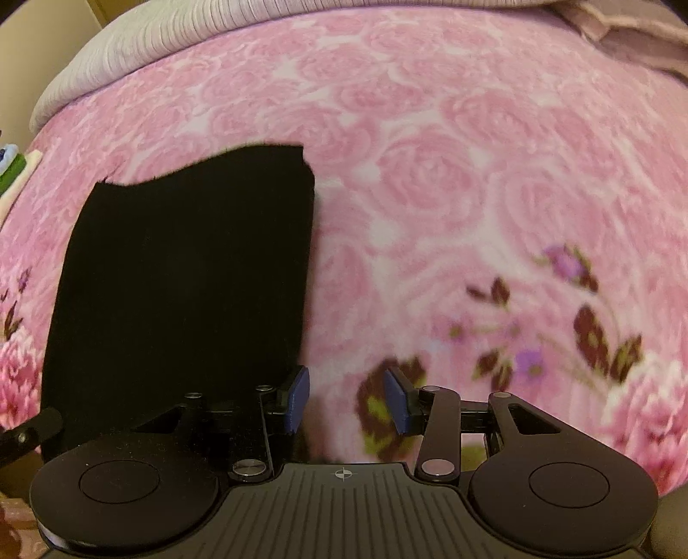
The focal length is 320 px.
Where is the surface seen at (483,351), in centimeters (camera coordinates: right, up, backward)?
(8.5, -3.1, -18.0)

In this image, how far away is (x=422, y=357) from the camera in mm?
185

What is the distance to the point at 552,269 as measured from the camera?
0.194 m

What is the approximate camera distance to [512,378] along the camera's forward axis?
0.559ft

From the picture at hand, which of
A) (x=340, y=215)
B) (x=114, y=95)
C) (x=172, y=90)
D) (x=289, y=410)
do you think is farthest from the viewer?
(x=114, y=95)

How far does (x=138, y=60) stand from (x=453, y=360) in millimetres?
909

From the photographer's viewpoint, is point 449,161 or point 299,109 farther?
point 299,109

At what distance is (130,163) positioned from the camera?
1.104 feet

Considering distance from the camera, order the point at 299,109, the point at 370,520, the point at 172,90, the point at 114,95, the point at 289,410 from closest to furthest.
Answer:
the point at 370,520, the point at 289,410, the point at 299,109, the point at 172,90, the point at 114,95

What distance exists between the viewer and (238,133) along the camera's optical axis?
0.318 m

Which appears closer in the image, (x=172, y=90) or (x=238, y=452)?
(x=238, y=452)

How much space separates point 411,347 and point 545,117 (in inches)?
12.32

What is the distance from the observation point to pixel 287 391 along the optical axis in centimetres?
10.4

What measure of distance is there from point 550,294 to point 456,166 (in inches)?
5.24

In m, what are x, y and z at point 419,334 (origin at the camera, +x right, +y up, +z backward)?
(0.046, -0.021, -0.191)

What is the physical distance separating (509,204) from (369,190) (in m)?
0.114

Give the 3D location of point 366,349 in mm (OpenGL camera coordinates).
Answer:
(14, -30, -192)

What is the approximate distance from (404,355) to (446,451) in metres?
0.124

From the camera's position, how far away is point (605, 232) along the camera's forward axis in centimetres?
19.9

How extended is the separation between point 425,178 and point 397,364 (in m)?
0.153

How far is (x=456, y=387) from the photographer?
6.87 inches

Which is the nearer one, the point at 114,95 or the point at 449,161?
the point at 449,161

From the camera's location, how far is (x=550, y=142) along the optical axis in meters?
0.251
